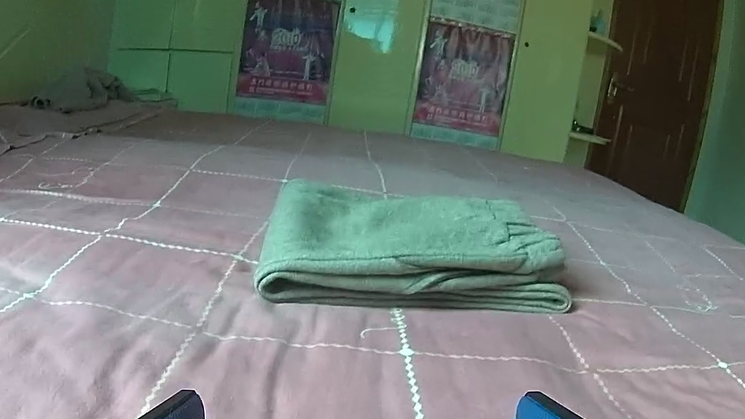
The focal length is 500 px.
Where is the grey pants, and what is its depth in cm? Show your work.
Pixel: (416, 249)
Opposite edges: (263, 240), (564, 251)
Size in pixels = sqrt((564 - 263)^2 + (251 - 240)^2) = 301 px
True size ≈ 30.5 cm
Depth = focal length * true size / size in pixels = 500 * 30.5 / 301 = 50.7 cm
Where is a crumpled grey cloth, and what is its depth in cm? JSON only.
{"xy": [81, 92], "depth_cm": 138.7}
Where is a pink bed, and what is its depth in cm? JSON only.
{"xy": [95, 323], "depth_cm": 33.3}
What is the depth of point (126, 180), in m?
0.70
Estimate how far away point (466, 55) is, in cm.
211.1
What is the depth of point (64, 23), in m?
1.51
